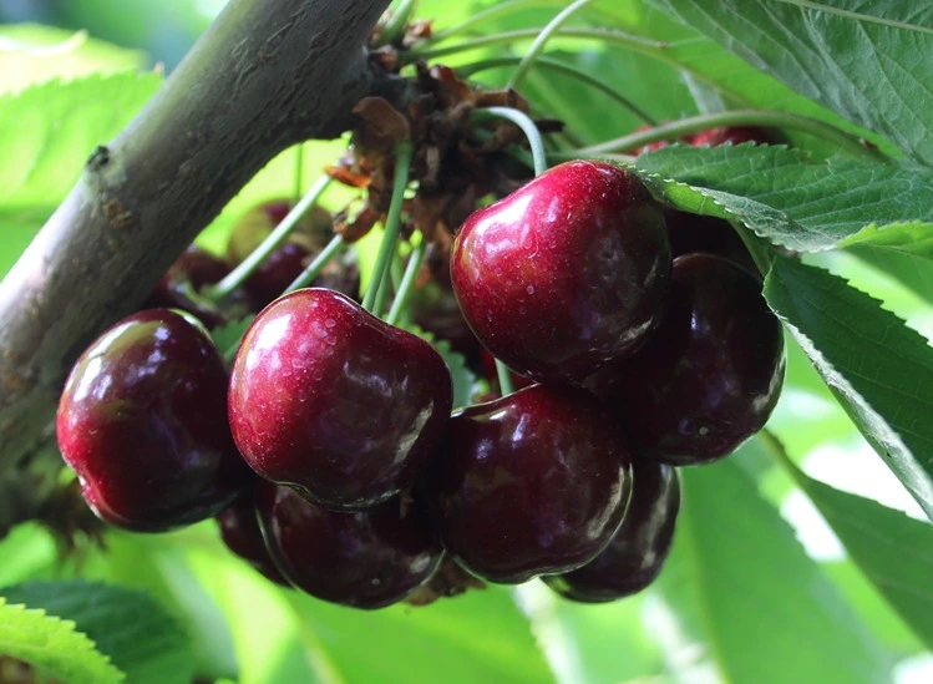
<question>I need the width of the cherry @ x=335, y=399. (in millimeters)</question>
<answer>25</answer>
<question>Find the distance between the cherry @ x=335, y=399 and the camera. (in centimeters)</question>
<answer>17.6</answer>
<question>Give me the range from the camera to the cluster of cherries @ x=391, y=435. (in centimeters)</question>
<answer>17.7</answer>
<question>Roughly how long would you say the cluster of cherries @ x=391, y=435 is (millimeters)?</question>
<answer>85</answer>
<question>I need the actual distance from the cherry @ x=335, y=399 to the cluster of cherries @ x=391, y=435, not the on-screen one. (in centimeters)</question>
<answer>0.8</answer>
